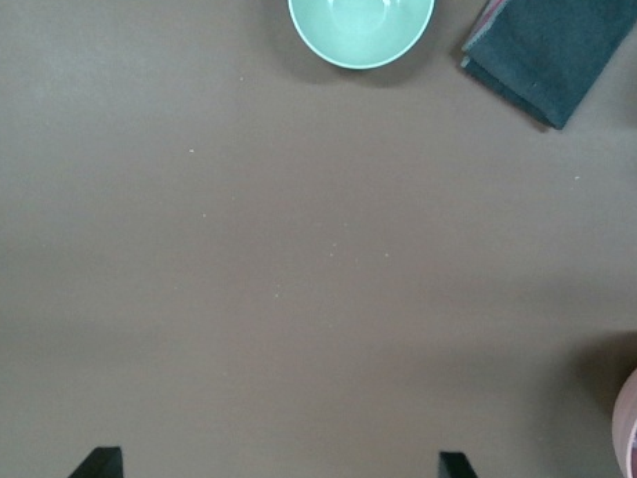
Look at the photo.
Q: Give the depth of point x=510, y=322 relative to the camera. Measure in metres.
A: 0.539 metres
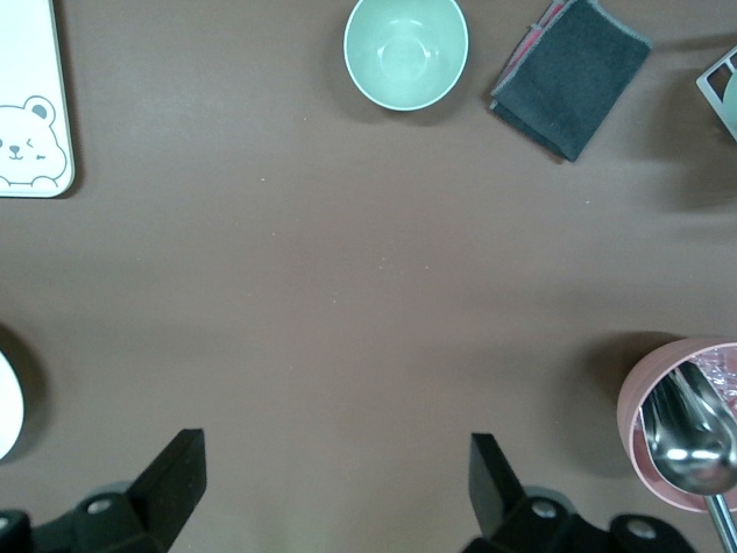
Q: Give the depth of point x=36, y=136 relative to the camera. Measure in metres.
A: 0.517 metres
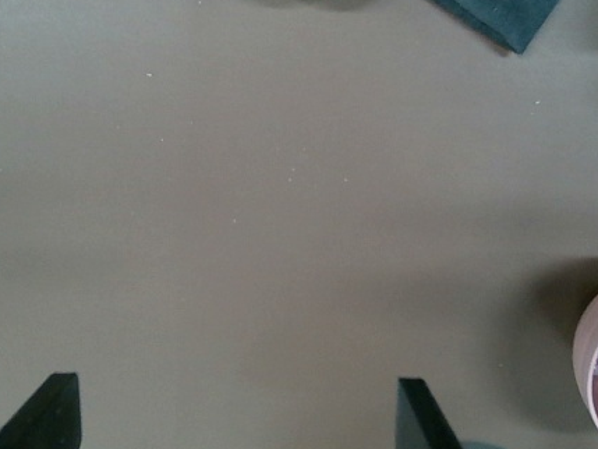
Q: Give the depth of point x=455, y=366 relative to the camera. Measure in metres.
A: 0.589 metres
